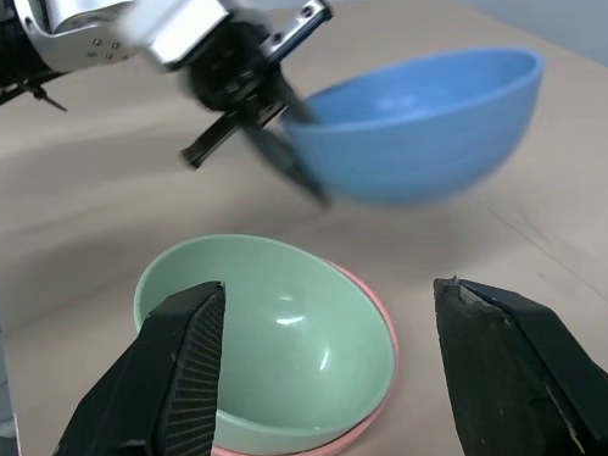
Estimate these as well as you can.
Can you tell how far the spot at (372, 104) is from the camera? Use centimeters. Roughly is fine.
roughly 35 centimeters
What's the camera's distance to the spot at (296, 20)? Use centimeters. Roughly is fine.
roughly 26 centimeters
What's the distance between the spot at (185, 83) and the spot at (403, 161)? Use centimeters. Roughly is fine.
roughly 13 centimeters
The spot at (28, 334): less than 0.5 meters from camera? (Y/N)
Y
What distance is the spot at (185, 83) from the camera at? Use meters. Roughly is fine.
roughly 0.27 meters
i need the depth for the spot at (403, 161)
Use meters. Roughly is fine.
roughly 0.24 meters
